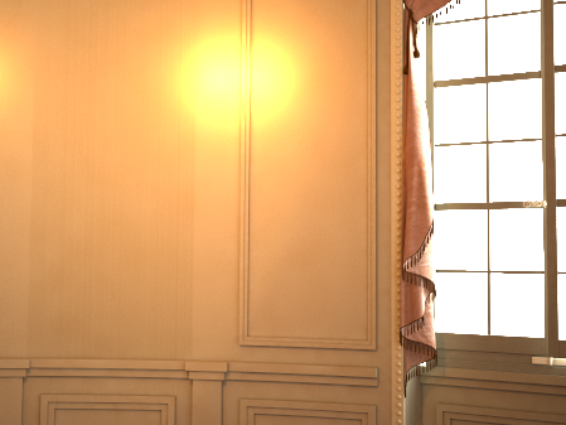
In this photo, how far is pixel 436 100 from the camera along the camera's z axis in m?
5.71

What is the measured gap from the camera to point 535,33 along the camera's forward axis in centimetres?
544

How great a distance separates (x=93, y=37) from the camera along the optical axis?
578 cm

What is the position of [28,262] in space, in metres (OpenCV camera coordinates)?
(-1.31, 0.26, 5.69)

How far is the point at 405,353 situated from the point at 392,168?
2.94 feet

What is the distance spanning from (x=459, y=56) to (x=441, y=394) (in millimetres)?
1683

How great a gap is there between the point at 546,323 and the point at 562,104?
1022 mm

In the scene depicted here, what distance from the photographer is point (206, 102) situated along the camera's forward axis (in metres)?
5.76

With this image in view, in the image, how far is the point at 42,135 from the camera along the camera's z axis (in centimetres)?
573

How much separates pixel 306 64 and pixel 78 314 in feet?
5.68

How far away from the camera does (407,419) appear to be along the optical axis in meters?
5.57

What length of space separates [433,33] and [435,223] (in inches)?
38.1

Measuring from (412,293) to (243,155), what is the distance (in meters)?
1.10

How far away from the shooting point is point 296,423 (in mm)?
5611

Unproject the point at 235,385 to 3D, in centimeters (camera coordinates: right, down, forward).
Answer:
(-24, 87, 568)

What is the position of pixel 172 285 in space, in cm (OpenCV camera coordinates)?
(-57, 37, 573)

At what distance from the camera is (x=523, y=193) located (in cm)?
544

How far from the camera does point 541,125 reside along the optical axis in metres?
5.40
